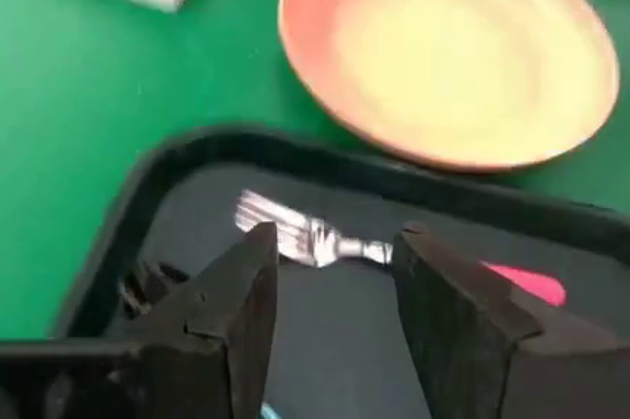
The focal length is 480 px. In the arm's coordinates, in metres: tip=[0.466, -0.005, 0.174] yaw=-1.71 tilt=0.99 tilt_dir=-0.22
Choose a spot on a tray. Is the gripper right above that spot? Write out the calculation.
Tray: at (342, 374)
Going straight down, the gripper lands at: (276, 387)
Error right in the picture ≈ 0.033 m
Error up in the picture ≈ 0.007 m
Picture right, in the arm's axes = (cos(yaw), sin(yaw)) = (cos(-1.71), sin(-1.71)) = (-0.139, -0.990)
Picture up, in the arm's axes = (-sin(yaw), cos(yaw)) = (0.990, -0.139)
Move = error right · picture right + error up · picture up = 0.033 · (-0.139, -0.990) + 0.007 · (0.990, -0.139) = (0.002, -0.034) m
Target = tip + move = (0.466, -0.005) + (0.002, -0.034) = (0.468, -0.039) m
Length of the move = √(0.002² + (-0.034)²) = 0.034 m
Lined up (within 0.02 m)? 0.034 ≥ 0.02, so no
